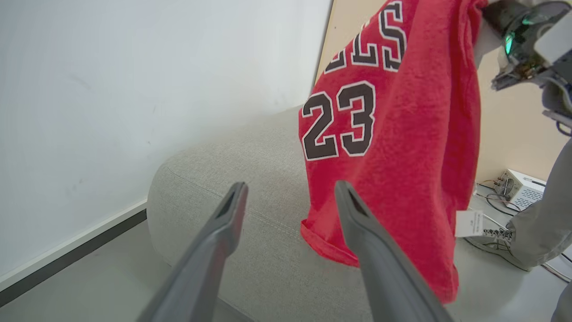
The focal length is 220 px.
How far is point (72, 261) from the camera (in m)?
0.509
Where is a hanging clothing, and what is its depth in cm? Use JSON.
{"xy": [393, 156], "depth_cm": 17.1}
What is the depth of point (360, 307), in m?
0.289
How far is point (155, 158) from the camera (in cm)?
63.7
